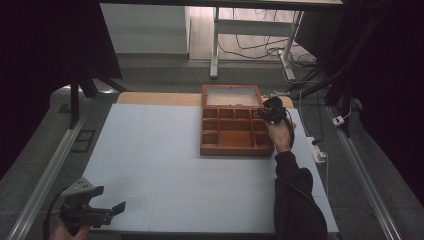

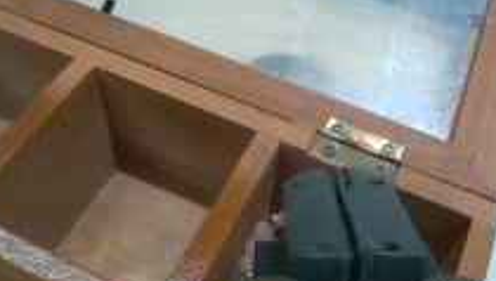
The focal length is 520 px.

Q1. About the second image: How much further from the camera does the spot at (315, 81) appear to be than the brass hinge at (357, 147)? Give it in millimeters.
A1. 90 mm.

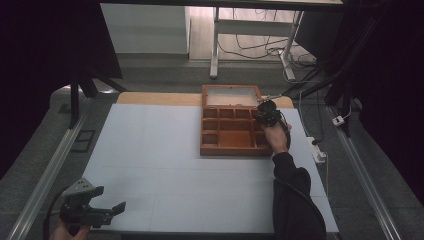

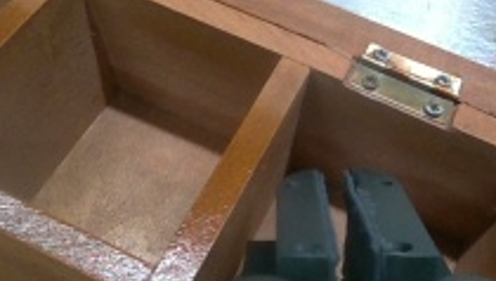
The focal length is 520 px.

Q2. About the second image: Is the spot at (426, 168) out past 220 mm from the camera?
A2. No.

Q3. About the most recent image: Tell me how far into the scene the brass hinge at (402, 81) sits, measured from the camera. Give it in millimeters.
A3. 119 mm.

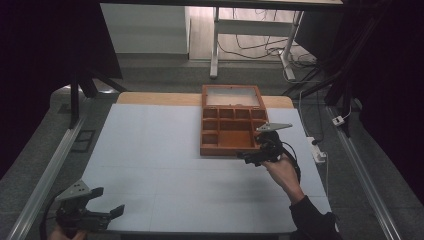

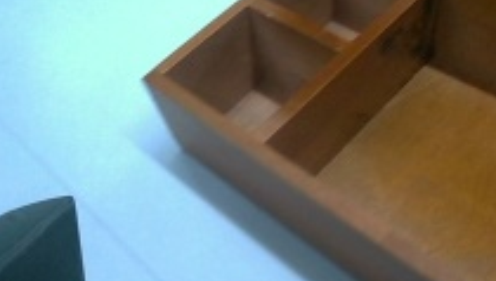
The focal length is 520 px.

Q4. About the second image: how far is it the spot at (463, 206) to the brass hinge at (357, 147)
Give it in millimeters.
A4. 33 mm.

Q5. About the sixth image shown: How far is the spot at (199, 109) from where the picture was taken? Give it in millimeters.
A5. 210 mm.

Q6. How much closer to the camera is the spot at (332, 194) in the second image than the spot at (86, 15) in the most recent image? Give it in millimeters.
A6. 260 mm.

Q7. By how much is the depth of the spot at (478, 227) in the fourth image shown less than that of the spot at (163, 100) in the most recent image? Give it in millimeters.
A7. 95 mm.

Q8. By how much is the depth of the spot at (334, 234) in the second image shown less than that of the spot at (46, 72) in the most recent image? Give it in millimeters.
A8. 250 mm.

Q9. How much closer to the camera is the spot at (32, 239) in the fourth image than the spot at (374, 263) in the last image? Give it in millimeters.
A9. 78 mm.

